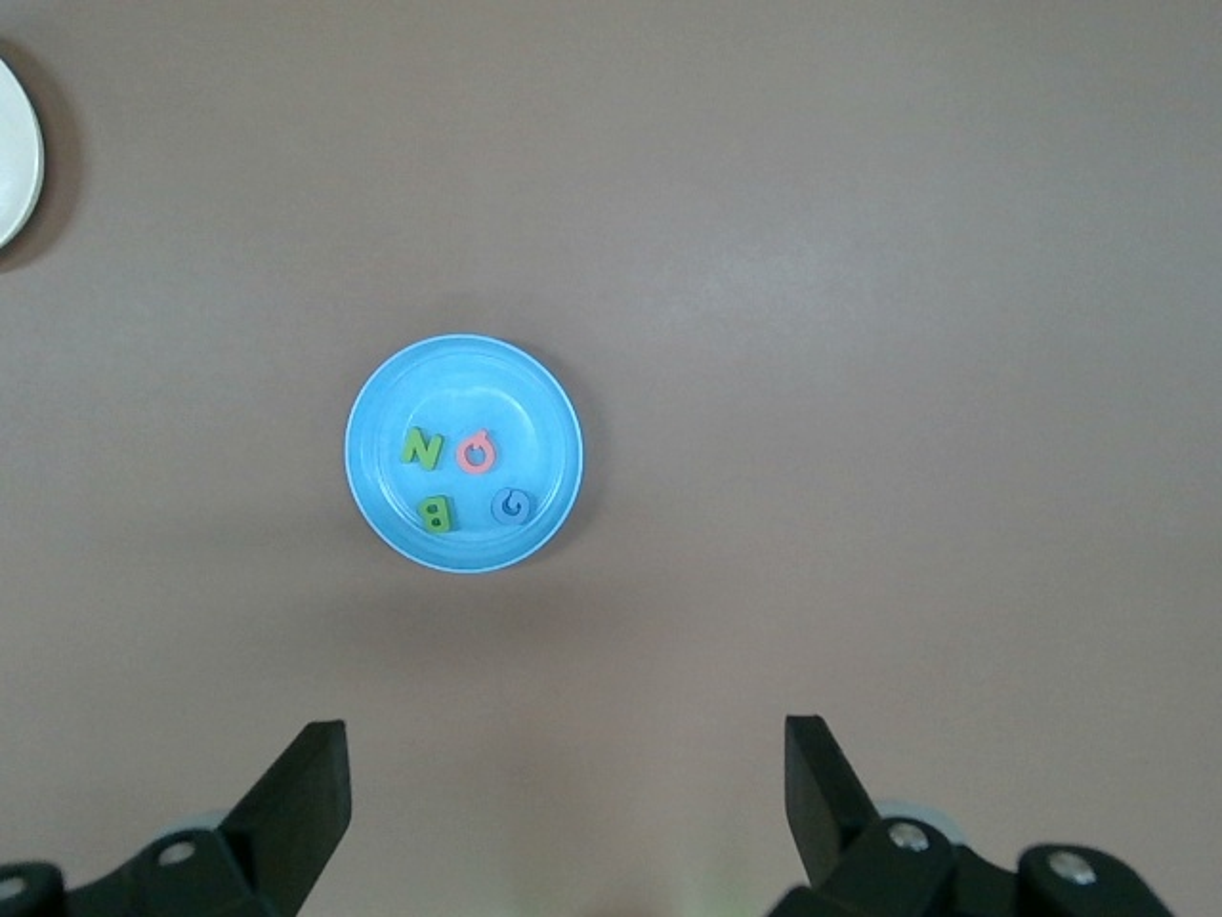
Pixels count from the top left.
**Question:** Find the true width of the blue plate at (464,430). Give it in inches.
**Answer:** 7.8 inches

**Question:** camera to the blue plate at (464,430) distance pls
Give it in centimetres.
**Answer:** 62.8 centimetres

